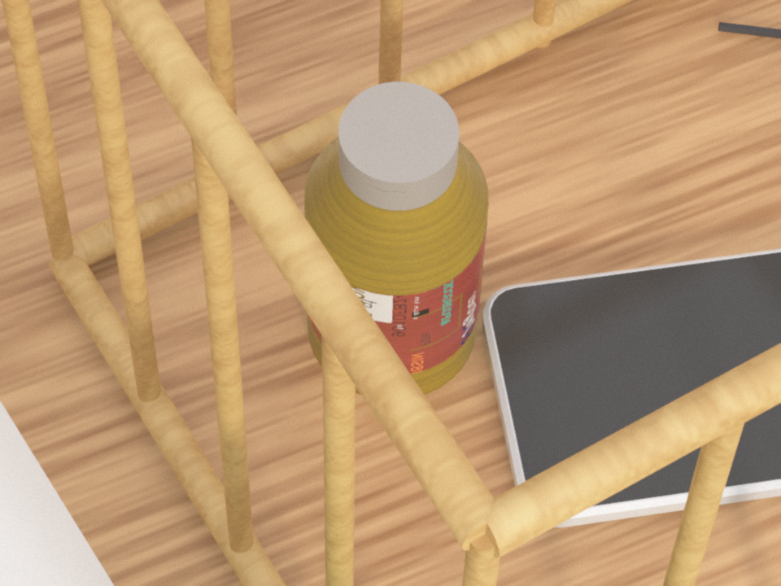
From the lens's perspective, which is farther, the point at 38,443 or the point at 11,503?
the point at 38,443

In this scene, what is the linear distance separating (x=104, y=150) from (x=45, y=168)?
0.091 meters

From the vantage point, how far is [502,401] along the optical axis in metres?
0.696

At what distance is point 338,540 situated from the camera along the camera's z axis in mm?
553

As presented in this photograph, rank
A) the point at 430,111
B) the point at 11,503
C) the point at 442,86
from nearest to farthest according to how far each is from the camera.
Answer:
the point at 11,503, the point at 430,111, the point at 442,86

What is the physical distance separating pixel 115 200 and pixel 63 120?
0.506ft

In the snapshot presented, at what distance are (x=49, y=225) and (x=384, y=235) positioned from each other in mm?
109

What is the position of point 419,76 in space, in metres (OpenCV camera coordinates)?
(0.008, -0.063, 0.744)

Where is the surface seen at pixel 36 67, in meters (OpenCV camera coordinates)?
(-0.088, -0.056, 0.631)

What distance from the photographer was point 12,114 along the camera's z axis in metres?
0.748

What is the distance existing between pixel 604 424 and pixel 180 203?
13.7 cm

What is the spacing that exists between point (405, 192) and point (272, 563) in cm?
11.6

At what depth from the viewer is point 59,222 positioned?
694 mm

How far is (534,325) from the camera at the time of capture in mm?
706

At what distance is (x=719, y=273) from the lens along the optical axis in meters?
0.716

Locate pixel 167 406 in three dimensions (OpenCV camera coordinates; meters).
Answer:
(-0.061, 0.031, 0.689)

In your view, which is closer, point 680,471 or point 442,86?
point 680,471

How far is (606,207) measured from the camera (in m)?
0.736

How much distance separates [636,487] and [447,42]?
159mm

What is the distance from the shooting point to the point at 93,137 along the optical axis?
0.745 meters

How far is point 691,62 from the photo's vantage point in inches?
29.98

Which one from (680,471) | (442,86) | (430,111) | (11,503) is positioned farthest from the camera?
(442,86)
